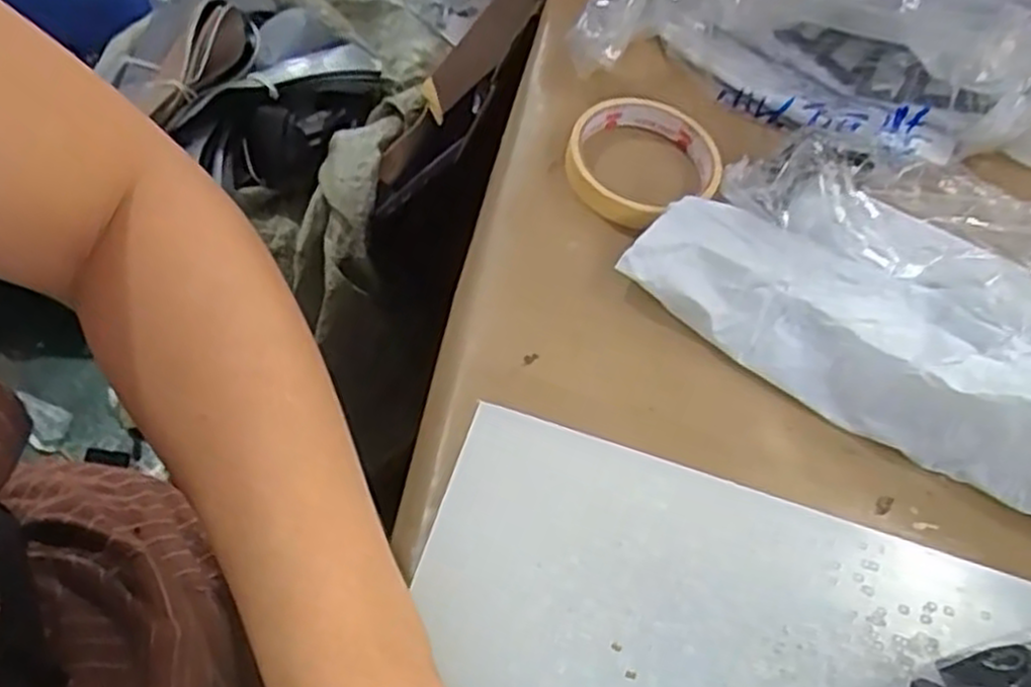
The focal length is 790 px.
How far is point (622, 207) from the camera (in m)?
0.43
